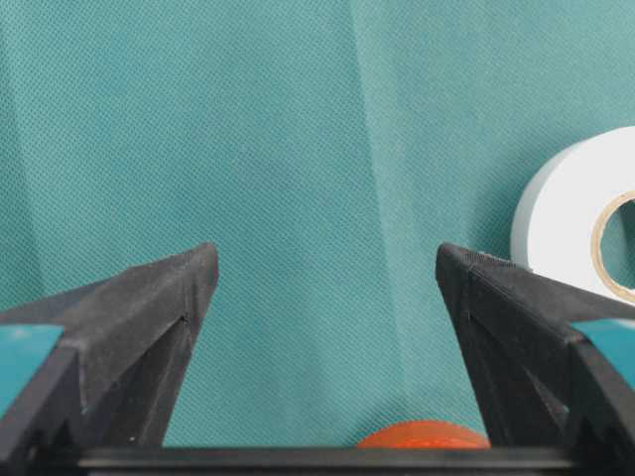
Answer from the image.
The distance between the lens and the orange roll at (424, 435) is 20.0cm.
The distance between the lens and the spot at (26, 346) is 9.5cm.
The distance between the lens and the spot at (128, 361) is 11.4cm.
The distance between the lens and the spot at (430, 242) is 21.5cm.
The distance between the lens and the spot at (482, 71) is 21.5cm.
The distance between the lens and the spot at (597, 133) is 21.5cm.
